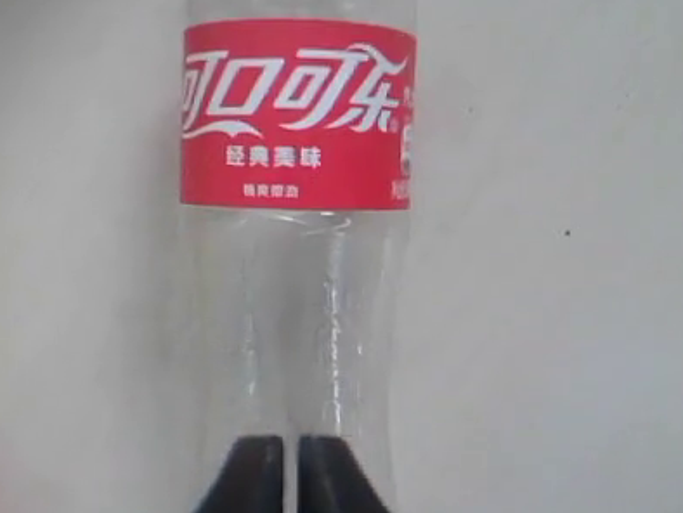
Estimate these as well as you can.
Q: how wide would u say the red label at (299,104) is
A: About 58mm
